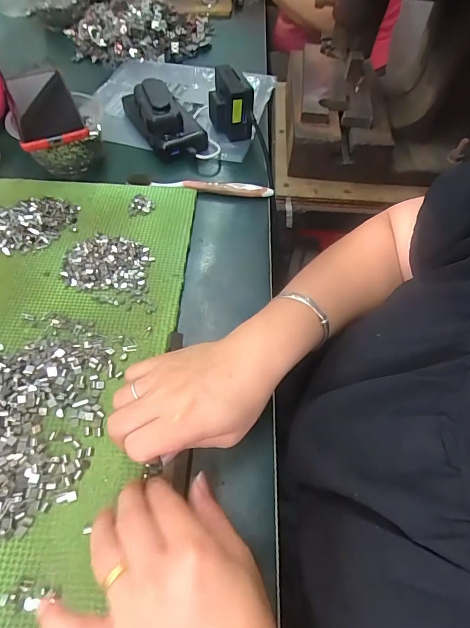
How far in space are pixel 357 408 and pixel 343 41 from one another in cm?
46.7

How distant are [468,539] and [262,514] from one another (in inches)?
6.08

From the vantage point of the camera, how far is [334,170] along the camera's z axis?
50.0 cm

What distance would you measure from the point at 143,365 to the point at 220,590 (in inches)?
5.91

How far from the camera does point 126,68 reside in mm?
657

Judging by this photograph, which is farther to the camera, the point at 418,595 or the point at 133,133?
the point at 133,133

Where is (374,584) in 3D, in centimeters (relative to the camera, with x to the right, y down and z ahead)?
(6.2, 12.1, 16.6)

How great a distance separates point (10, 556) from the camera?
246 mm

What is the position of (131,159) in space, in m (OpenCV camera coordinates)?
(-0.150, -0.223, 0.537)

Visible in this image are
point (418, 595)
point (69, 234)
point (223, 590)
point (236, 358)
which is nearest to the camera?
point (418, 595)

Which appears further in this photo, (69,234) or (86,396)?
(69,234)

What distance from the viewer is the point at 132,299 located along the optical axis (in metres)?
0.366

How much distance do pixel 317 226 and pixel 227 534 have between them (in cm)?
40.2

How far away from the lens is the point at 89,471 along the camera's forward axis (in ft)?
0.913

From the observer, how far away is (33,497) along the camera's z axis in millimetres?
264

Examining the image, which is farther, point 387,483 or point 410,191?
point 410,191

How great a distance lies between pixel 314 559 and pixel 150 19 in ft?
2.783

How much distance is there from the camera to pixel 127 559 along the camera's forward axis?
19.7 centimetres

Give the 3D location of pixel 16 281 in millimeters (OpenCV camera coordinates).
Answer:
(-224, -33, 380)

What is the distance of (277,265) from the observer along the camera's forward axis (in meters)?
0.587

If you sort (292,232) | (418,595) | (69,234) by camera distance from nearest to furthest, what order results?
(418,595)
(69,234)
(292,232)

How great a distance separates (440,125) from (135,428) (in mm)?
546

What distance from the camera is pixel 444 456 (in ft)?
0.563
